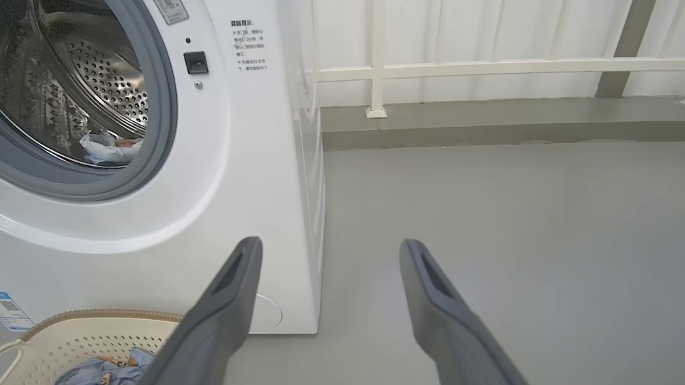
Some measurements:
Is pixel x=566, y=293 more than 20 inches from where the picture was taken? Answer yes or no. Yes.
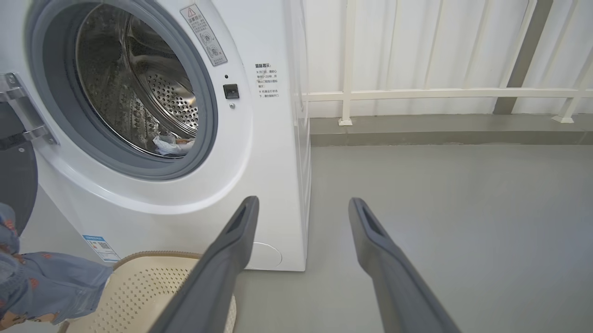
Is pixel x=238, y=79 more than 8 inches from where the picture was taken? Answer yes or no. Yes.
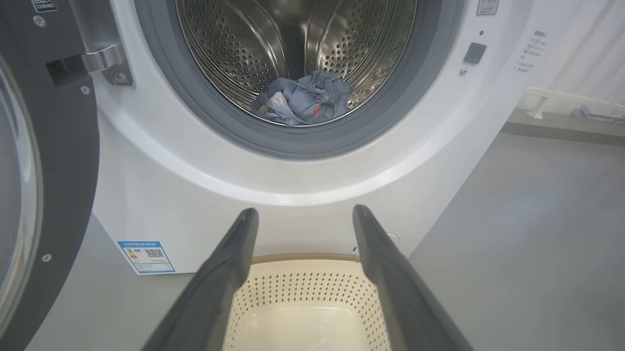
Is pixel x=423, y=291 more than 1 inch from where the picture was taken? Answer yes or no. Yes.
